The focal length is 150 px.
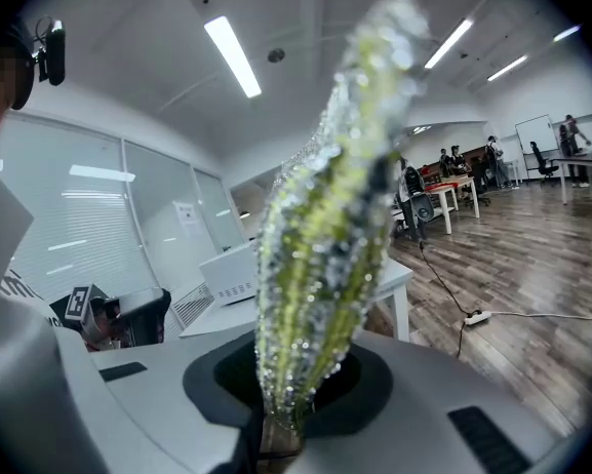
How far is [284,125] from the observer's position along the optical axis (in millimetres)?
2707

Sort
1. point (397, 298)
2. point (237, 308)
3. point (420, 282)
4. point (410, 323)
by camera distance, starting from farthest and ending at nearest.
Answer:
point (420, 282) > point (410, 323) > point (237, 308) > point (397, 298)

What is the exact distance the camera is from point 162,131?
132.0cm

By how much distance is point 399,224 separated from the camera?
109.59 inches

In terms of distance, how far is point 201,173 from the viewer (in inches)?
80.30

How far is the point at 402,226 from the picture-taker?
2.756 meters

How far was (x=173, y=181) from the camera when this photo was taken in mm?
1426

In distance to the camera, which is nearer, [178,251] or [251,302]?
[251,302]

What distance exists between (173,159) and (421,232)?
3.867m

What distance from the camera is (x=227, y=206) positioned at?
2650 mm

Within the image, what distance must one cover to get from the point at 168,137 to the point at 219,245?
1.593 meters

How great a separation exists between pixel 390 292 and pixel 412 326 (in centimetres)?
83.0

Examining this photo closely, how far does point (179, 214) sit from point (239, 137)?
7.196 ft

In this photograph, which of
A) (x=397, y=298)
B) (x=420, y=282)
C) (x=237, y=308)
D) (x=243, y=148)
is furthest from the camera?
(x=243, y=148)

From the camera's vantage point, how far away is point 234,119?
260.6cm

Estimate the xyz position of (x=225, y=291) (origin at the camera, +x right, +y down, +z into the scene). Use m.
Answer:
(-0.342, 0.266, 0.685)

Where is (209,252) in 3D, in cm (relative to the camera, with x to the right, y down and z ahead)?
(-106.5, 19.4, 175.7)

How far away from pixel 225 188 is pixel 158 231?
188.1 cm

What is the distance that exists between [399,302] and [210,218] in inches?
88.86

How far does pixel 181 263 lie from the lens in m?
1.242

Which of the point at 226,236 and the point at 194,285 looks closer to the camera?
the point at 194,285

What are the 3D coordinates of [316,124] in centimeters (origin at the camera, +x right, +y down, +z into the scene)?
(42.1, -223.1, 270.2)
